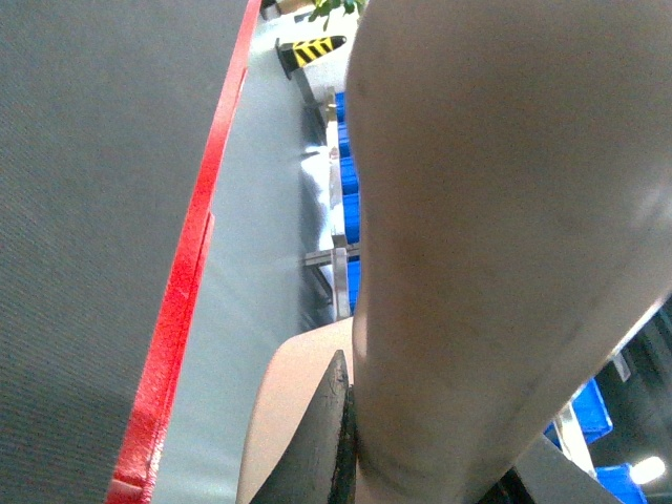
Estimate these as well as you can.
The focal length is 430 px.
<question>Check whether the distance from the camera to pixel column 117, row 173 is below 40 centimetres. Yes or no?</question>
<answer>Yes.</answer>
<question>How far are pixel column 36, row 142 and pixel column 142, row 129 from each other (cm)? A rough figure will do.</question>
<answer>9 centimetres.</answer>
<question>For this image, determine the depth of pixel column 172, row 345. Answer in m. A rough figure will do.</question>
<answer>0.27 metres.</answer>
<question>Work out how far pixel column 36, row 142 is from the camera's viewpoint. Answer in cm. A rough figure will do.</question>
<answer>21 centimetres.</answer>
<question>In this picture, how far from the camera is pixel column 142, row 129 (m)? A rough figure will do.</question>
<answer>0.29 metres.</answer>
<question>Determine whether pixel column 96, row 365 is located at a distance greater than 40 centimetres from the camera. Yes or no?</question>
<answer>No.</answer>
